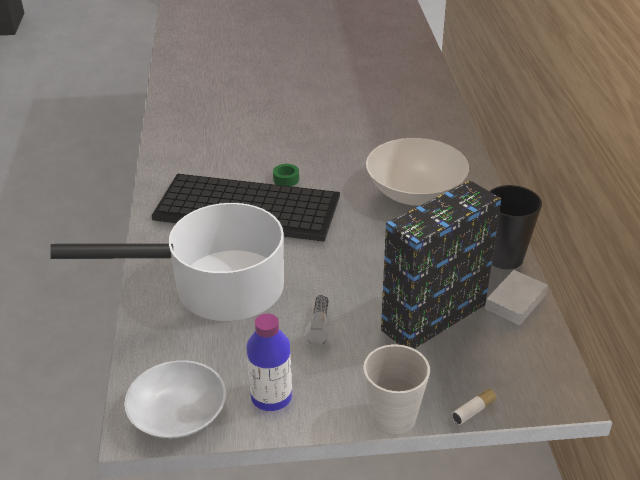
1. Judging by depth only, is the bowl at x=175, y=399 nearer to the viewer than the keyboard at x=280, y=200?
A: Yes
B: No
A
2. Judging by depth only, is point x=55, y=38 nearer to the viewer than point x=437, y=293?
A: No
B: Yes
A
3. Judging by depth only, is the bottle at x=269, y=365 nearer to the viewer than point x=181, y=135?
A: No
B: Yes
B
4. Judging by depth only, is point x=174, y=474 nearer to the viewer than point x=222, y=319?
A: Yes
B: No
B
